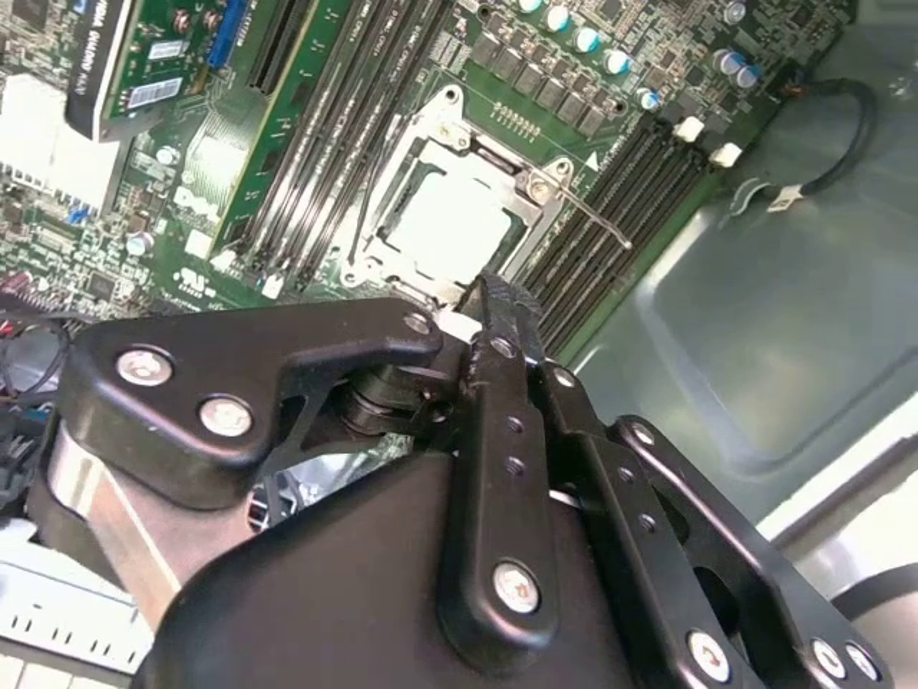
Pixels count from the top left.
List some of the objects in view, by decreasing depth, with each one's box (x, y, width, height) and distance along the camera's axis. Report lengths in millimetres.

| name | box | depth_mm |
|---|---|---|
| black cable | [0, 311, 95, 95] | 281 |
| black memory slot | [544, 167, 162, 188] | 279 |
| black memory slot | [542, 142, 144, 188] | 263 |
| silver capacitor | [125, 231, 30, 26] | 261 |
| black memory slot | [524, 121, 127, 170] | 245 |
| black memory slot | [534, 138, 133, 185] | 243 |
| green expansion card | [0, 0, 853, 360] | 241 |
| black memory slot | [290, 0, 145, 271] | 231 |
| black memory slot | [304, 0, 146, 280] | 221 |
| silver capacitor | [733, 65, 29, 24] | 221 |
| silver capacitor | [713, 49, 33, 27] | 218 |
| black memory slot | [248, 0, 66, 95] | 217 |
| black cable | [760, 79, 119, 122] | 188 |

